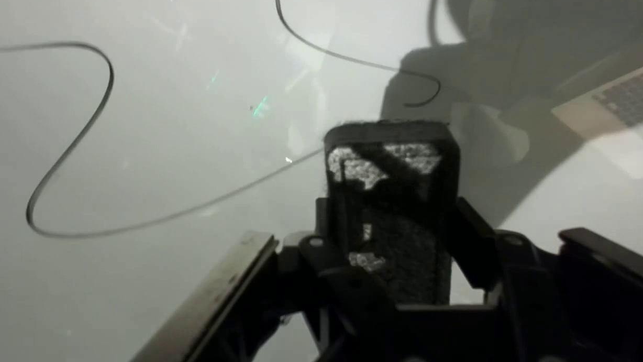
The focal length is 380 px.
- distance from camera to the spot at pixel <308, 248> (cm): 12.0
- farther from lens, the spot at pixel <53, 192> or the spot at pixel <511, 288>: spot at pixel <53, 192>
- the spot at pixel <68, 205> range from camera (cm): 37.7
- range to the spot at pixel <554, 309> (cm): 8.6
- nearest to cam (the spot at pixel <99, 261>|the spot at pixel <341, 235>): spot at pixel <341, 235>
